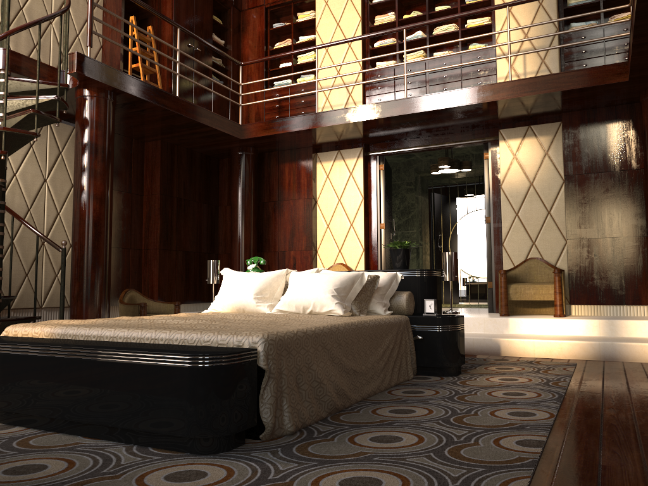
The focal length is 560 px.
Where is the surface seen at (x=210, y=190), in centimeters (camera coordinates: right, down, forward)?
(-142, -65, 700)

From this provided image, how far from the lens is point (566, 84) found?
4761 millimetres

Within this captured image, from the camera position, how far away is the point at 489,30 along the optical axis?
6.11m

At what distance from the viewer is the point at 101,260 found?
15.0 feet

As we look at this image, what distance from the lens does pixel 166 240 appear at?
6.26 metres

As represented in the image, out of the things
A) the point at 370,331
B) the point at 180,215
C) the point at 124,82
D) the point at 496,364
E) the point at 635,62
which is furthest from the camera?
the point at 180,215

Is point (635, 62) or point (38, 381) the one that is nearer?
point (38, 381)

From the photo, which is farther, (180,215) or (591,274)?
(180,215)

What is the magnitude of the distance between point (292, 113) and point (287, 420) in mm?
5386

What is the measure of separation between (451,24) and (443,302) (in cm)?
361

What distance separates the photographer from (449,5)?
6433mm

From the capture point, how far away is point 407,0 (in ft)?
21.4

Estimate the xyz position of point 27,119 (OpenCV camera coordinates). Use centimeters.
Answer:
(-218, -90, 412)

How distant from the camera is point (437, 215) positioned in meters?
7.90

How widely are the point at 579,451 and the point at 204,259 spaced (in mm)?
5526

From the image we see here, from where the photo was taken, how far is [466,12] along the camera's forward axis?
17.1 feet

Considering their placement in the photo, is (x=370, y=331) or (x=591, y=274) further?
(x=591, y=274)

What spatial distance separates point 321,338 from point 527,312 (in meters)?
3.62

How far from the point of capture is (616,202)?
5105 mm

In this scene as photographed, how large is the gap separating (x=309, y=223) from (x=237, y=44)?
8.64 ft

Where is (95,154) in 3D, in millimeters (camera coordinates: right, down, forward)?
(-1874, -723, 4596)

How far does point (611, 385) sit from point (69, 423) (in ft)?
8.91

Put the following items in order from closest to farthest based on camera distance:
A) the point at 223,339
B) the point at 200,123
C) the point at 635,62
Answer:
the point at 223,339 < the point at 635,62 < the point at 200,123
